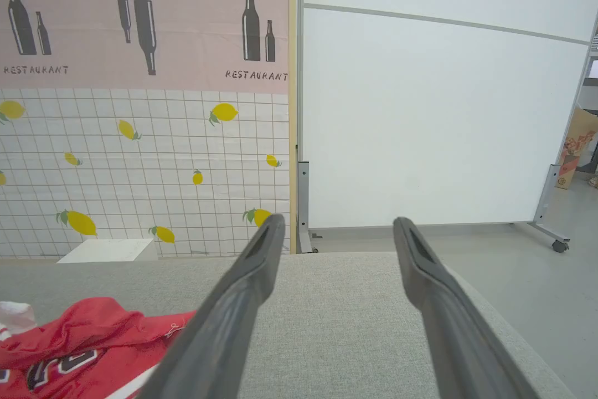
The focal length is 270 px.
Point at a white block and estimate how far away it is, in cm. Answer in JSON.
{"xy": [130, 250], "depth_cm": 84.1}
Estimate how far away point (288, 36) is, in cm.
75.6
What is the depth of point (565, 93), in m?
1.128
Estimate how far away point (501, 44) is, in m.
1.021
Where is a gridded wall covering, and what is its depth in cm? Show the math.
Position in the image: (118, 162)
Edges: (132, 89), (132, 238)
Size in the image = 238 - 89 = 149 px
Physical size ≈ 47.2 cm
Distance = focal length * physical size / size in the image = 270 * 47.2 / 149 = 85.5 cm
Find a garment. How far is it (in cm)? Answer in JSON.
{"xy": [86, 356], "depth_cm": 21.2}
